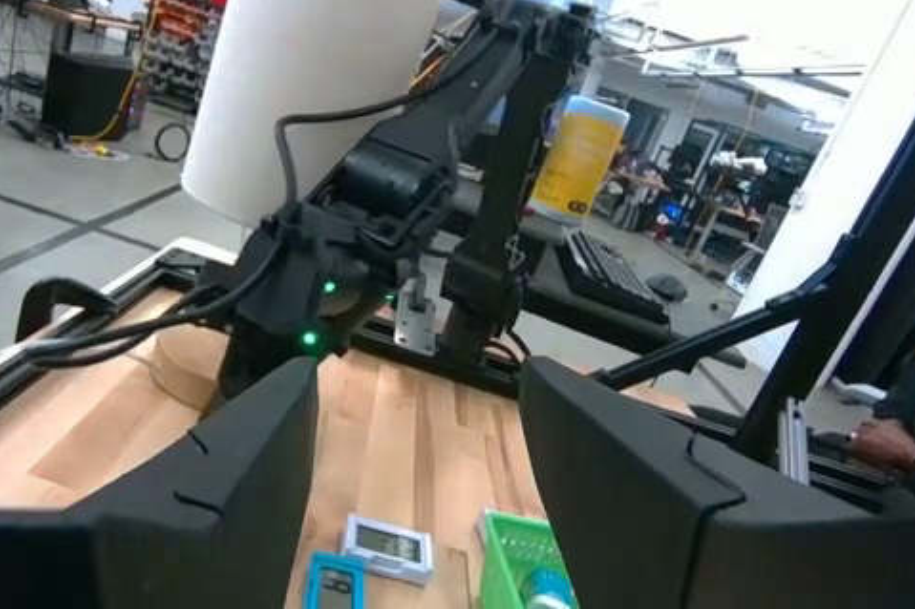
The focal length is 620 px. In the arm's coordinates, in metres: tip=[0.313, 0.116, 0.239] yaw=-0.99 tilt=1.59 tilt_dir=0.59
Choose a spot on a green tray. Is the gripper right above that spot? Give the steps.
Green tray: at (522, 548)
Spot straight below the gripper: below the image
Offset right in the image ≈ 0.161 m
Offset up in the image ≈ 0.239 m
Image right, in the arm's axes = (cos(yaw), sin(yaw)) = (cos(-0.99), sin(-0.99)) = (0.549, -0.836)
Image up, in the arm's axes = (-sin(yaw), cos(yaw)) = (0.836, 0.549)
Move = offset right × image right + offset up × image up = 0.161 × (0.549, -0.836) + 0.239 × (0.836, 0.549) = (0.288, -0.003) m
Goal = tip + move = (0.313, 0.116) + (0.288, -0.003) = (0.601, 0.113) m
Length of the move = √(0.288² + (-0.003)²) = 0.288 m
Lined up (within 0.02 m)? 0.288 ≥ 0.02, so no
